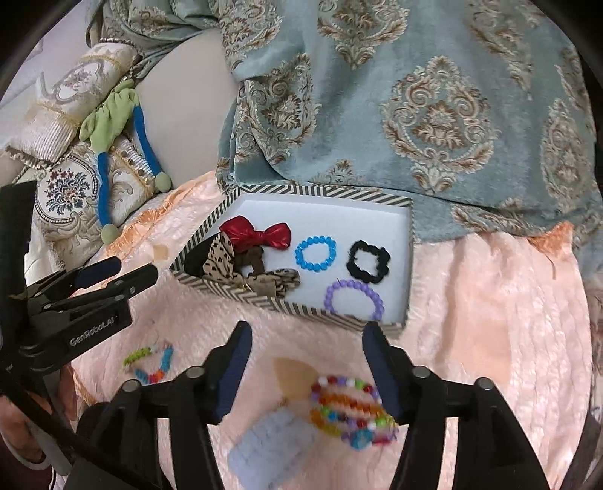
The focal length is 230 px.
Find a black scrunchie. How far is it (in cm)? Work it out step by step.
Location: (357, 273)
Edges: (349, 257), (389, 270)
Size in pixels = √((389 - 349)² + (270 - 257)²) = 42 px
Physical size ≈ 5.6 cm
Distance from the camera = focal length · physical size / size in pixels = 230 · 5.6 / 42 = 30.7 cm
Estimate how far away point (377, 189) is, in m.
0.384
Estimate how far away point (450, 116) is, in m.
0.270
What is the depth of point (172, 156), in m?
0.629
